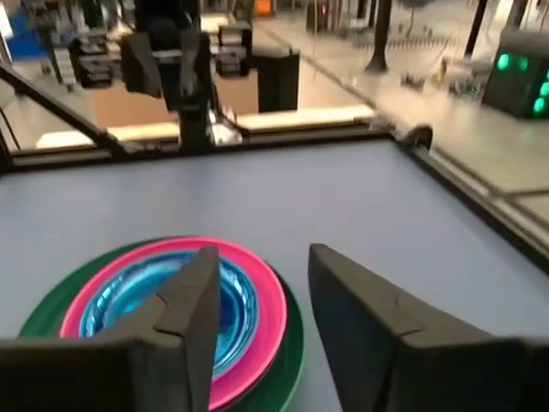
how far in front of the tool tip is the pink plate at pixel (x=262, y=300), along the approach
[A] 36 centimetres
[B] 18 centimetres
[B]
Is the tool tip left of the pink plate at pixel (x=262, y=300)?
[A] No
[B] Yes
[B]
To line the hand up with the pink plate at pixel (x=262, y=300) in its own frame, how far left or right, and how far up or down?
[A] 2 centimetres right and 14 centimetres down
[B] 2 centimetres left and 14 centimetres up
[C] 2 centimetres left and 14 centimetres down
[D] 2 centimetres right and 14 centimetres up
[A]
